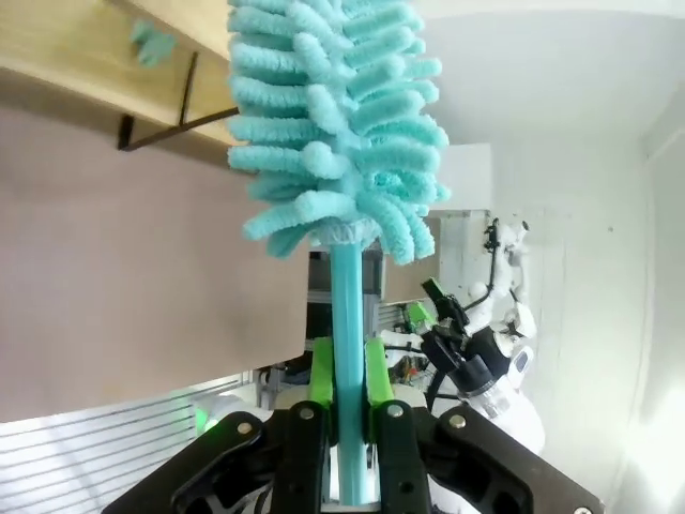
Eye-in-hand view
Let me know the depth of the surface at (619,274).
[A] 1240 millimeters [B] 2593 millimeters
B
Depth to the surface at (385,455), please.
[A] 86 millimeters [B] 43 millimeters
A
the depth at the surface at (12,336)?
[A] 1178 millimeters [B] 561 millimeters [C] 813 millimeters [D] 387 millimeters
D
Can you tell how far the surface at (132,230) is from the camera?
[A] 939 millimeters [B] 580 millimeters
B
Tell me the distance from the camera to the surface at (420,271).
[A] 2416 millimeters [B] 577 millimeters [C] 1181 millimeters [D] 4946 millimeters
A
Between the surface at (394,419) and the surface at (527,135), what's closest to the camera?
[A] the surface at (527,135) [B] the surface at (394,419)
B
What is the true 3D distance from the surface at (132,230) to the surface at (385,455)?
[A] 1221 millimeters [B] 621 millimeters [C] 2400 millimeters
B
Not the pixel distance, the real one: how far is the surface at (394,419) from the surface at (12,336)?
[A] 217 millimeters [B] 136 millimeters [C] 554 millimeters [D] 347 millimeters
C
